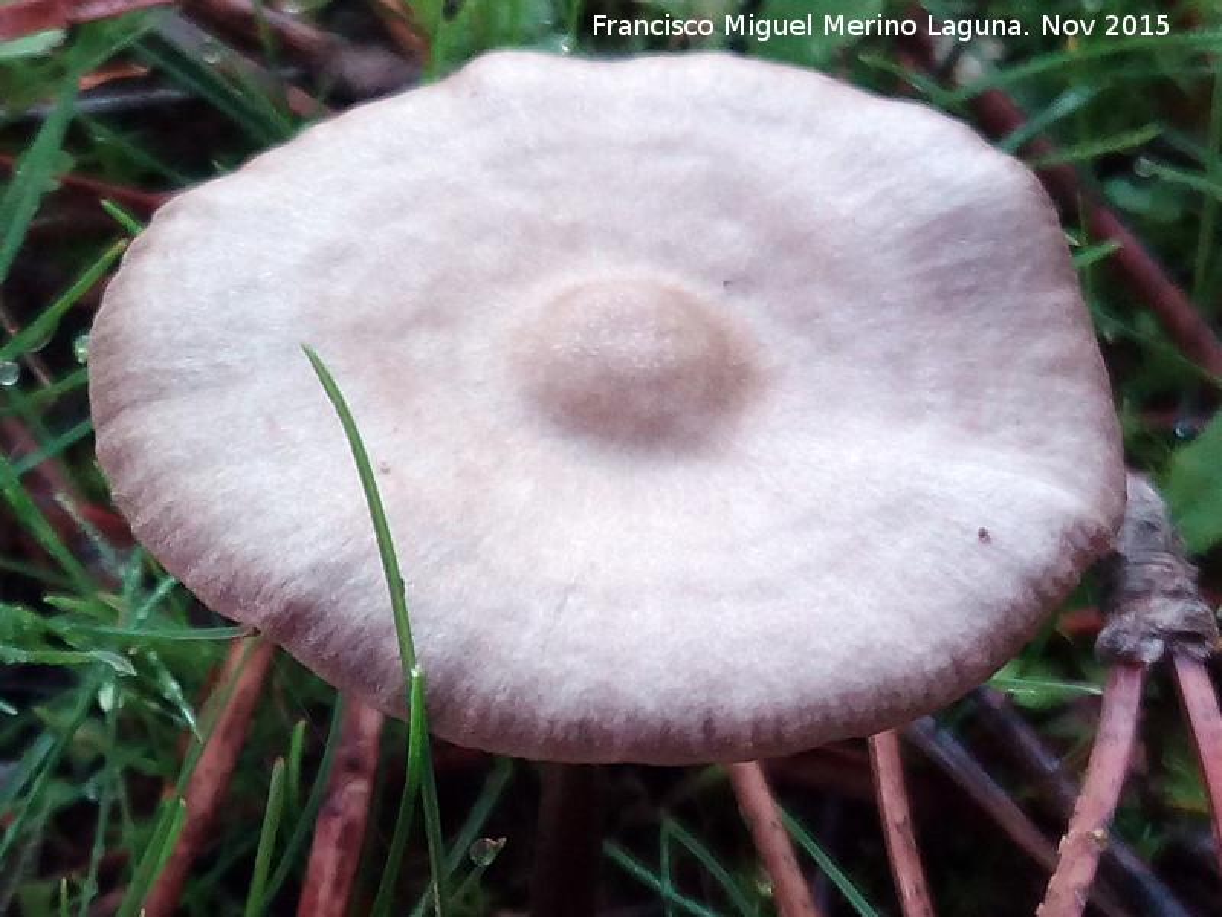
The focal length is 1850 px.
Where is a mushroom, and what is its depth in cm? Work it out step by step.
Location: (625, 404)
Opposite edges: (90, 373), (1114, 434)
Size in pixels = √((1114 − 90)² + (434 − 373)²) = 1026 px
Actual size ≈ 3.3 cm
Distance from the camera = focal length × actual size / size in pixels = 1850 × 3.3 / 1026 = 6.0 cm
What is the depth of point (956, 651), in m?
0.05
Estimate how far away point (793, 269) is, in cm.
6.4
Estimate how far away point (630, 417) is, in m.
0.06
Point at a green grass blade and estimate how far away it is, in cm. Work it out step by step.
Location: (373, 517)
Opposite edges: (309, 346), (410, 697)
Size in pixels = √((410 − 309)² + (697 − 346)²) = 365 px
Actual size ≈ 1.0 cm
Distance from the camera = focal length × actual size / size in pixels = 1850 × 1.0 / 365 = 5.1 cm
